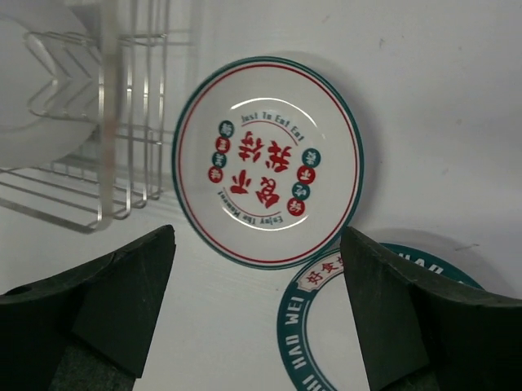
Quick check: fingertips to the red-character plate @ (x=270, y=159), along the approach axis, how far? Reply in plain English. That'd be 5.8 inches.
Please report the left/right offset of the teal-rimmed plate @ (x=304, y=326) from the gripper. Reply in plain English. 1.7 inches right.
The teal-rimmed plate @ (x=304, y=326): how far in front of the fingers, along the direction the hand points? Reply in plain English. Around 0.9 inches to go.
